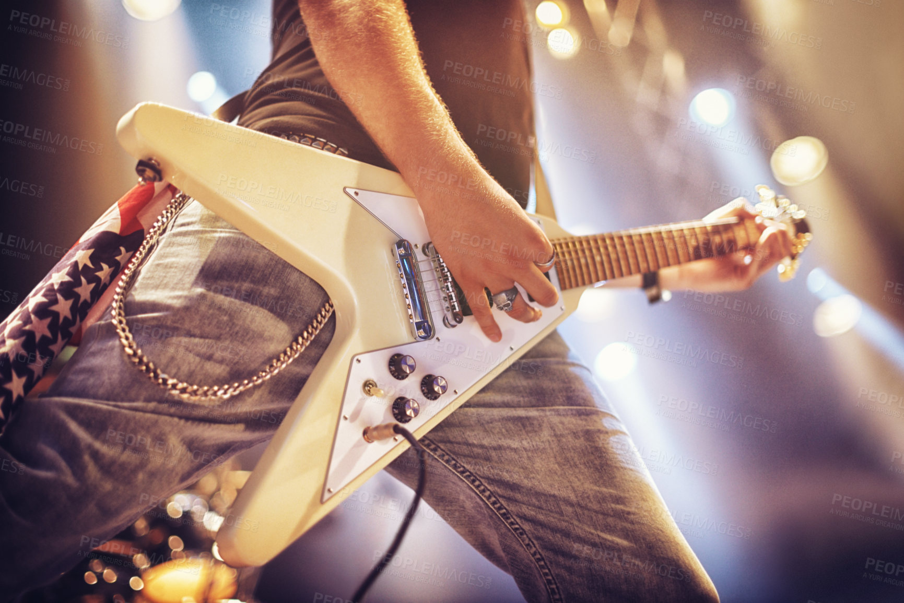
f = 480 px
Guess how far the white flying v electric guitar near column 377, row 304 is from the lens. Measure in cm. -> 54.5 cm
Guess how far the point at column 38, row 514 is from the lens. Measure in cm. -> 40.7 cm
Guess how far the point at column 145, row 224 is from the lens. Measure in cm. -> 53.8 cm
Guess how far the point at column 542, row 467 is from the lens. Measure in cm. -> 62.7 cm
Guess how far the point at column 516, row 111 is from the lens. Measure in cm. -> 81.1 cm
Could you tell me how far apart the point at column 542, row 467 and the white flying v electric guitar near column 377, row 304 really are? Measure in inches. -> 12.0 in
